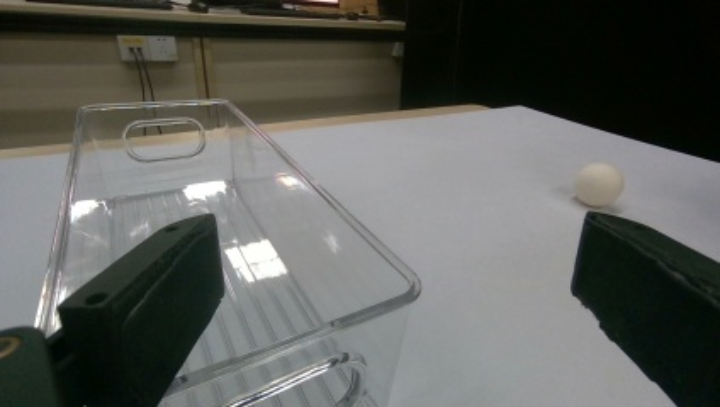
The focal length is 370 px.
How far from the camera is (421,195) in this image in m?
0.339

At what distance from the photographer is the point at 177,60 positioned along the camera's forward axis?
135.0 cm

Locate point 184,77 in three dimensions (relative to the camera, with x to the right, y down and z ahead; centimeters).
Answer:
(-67.0, -48.3, 139.6)

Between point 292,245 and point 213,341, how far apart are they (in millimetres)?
69

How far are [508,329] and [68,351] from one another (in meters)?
0.202

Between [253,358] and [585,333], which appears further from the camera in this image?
[585,333]

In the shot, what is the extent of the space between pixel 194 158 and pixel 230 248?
0.361 ft

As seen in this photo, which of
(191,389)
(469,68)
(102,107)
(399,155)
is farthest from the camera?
(469,68)

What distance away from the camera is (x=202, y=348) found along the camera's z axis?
0.180 meters

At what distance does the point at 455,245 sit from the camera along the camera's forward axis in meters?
0.274

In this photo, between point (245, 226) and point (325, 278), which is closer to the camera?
point (325, 278)

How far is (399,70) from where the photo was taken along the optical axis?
188.1cm

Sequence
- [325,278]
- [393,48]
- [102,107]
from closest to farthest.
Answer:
[325,278]
[102,107]
[393,48]

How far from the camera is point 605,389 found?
0.578 feet

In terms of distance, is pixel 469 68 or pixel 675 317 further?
pixel 469 68

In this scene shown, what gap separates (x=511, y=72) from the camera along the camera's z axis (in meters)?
1.165

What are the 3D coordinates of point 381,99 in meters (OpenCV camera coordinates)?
(0.107, -0.538, 1.893)

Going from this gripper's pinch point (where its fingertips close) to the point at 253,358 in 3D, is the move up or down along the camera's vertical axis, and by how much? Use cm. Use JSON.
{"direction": "down", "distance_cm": 3.3}

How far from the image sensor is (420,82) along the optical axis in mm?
1490

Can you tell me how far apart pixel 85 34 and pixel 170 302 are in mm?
1517

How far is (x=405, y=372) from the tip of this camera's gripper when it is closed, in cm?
9.8

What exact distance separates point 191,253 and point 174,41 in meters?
1.507

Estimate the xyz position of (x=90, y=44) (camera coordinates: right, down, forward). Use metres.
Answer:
(-0.887, -0.524, 1.203)

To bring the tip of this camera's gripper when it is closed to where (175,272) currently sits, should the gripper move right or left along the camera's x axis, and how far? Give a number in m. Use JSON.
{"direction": "left", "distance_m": 0.044}

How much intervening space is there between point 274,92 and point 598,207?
4.852ft

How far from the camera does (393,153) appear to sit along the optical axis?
0.427 meters

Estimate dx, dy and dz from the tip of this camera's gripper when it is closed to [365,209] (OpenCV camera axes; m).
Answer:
(-0.005, -0.003, 0.196)
